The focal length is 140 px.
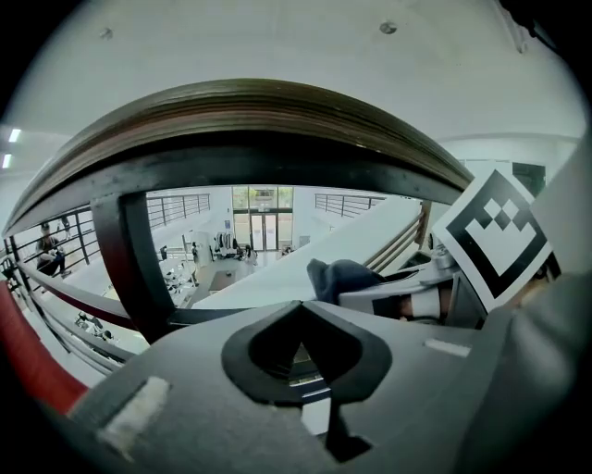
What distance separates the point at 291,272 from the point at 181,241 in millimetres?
7713

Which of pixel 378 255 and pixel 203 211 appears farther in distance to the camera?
pixel 203 211

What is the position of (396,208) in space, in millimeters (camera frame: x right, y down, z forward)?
(1541, -409, 1927)

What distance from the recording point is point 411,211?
79.29 inches

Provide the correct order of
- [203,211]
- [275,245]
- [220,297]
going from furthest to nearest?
1. [275,245]
2. [203,211]
3. [220,297]

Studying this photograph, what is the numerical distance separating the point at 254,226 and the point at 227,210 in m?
1.64

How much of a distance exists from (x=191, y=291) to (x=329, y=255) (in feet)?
16.63

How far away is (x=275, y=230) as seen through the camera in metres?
7.59

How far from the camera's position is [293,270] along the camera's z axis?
1776mm

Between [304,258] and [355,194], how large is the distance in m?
3.55

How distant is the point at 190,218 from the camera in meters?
4.23

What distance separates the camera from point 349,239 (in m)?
1.85

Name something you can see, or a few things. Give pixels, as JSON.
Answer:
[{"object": "cloth", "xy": [337, 275]}, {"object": "handrail", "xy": [260, 106]}]

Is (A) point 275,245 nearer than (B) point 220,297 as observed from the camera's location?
No

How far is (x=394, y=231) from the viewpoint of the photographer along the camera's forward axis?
2007 mm

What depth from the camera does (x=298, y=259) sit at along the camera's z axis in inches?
69.04

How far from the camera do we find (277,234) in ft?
25.20

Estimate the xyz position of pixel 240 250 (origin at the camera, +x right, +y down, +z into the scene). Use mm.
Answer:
(-3074, 843, 7115)
